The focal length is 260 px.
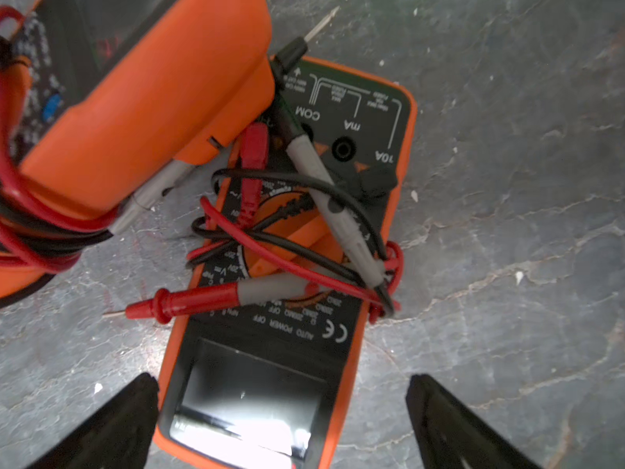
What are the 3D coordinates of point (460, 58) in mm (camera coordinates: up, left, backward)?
(91, -81, -154)

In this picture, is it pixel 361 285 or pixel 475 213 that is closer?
pixel 361 285

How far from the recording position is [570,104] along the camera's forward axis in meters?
0.166

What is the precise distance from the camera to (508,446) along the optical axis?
66mm

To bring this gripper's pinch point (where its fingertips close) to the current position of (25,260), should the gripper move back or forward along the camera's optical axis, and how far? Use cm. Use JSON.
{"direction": "back", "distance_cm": 2.4}

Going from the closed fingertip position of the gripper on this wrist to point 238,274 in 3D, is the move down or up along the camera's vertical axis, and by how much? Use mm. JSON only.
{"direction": "up", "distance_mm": 35}

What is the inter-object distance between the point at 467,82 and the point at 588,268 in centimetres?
13.0

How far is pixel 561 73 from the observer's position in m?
0.163

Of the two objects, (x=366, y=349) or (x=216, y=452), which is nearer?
(x=216, y=452)

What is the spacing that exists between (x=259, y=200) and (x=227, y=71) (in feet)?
0.159

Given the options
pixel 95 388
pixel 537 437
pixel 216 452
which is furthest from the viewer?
pixel 537 437

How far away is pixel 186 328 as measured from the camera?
0.350 feet

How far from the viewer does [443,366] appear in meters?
0.168

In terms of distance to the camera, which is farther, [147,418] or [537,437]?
[537,437]

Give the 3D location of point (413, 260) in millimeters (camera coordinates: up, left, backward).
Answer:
(-14, -58, -160)

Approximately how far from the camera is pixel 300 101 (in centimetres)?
11.4

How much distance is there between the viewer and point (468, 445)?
0.070 meters

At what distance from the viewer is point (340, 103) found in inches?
4.57

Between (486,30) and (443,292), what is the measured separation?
0.455 ft

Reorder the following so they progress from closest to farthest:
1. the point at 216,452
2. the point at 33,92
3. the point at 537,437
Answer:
the point at 33,92
the point at 216,452
the point at 537,437

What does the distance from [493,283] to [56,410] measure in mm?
265

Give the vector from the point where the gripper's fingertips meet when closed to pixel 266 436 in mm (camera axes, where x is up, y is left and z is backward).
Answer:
(-27, 11, -12)

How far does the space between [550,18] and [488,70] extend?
43mm

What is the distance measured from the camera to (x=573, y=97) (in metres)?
0.165

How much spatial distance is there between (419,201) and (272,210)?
0.091 meters

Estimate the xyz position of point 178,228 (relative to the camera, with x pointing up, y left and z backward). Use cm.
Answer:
(0.3, 7.4, -13.9)

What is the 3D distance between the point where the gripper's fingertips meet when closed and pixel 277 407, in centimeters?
2.2
